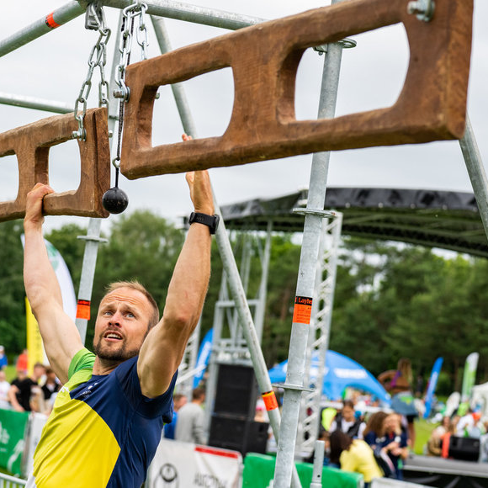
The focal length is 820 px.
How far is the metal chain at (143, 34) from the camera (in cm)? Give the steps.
Endpoints: (140, 2), (142, 60)
Physical size ≈ 18.5 cm
Apparent size = √((142 − 140)² + (60 − 2)²) = 58 px
Distance from the camera = focal length × physical size / apparent size = 820 × 18.5 / 58 = 261.6 cm
